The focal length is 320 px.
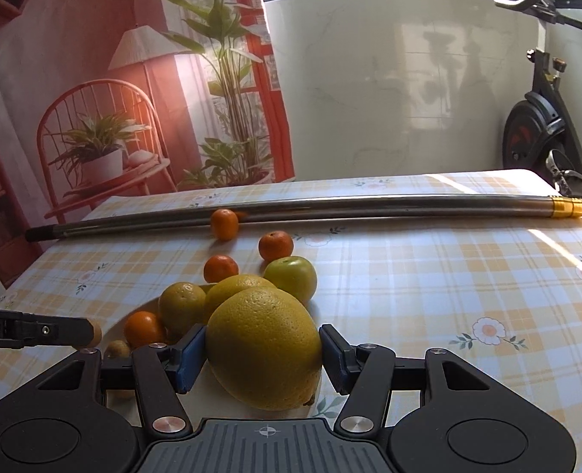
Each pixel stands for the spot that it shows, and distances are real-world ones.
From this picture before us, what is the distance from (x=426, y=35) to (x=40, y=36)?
145.4cm

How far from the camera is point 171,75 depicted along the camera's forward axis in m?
0.910

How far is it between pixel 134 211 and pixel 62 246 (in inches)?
6.24

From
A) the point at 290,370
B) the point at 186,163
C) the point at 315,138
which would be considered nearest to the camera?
the point at 290,370

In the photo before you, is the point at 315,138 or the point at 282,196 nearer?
the point at 282,196

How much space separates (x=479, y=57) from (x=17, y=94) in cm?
176.9

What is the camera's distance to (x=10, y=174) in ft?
2.266

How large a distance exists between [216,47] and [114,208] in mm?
712

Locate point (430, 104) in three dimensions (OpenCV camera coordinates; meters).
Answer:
(0.643, -0.603, 1.273)

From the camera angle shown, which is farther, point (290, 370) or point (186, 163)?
point (186, 163)

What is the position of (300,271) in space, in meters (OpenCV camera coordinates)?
(0.008, 0.029, 0.270)

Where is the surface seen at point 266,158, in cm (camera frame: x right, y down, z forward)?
(-9.5, -30.7, 123.5)

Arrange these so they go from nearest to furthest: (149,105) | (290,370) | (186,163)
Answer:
(290,370), (149,105), (186,163)

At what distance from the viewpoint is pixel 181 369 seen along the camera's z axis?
8.9 centimetres

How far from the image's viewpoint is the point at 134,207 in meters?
0.579

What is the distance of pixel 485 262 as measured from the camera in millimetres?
290

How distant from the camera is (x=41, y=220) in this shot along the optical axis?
805 mm

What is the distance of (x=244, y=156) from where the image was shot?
1180 mm

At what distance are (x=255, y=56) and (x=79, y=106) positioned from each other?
65.0 centimetres

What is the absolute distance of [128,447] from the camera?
43 millimetres

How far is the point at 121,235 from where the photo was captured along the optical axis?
474 millimetres

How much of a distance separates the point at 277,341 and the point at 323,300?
0.600 feet

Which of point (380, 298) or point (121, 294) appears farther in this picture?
point (121, 294)
